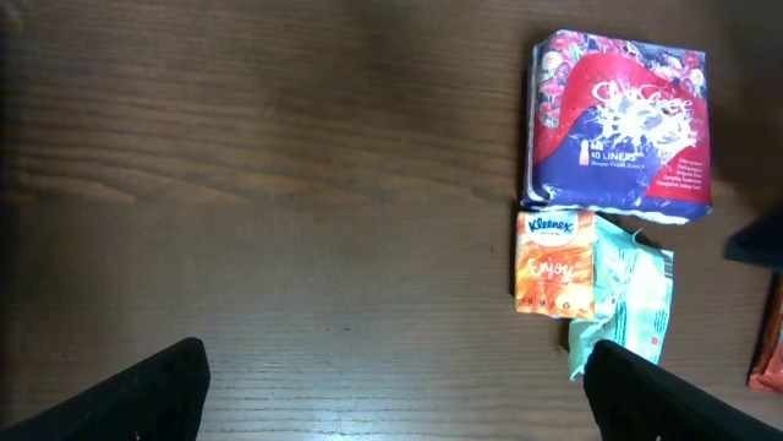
The real width of the purple liner pack is roughly 13 cm.
The teal packet is at a depth of 29 cm.
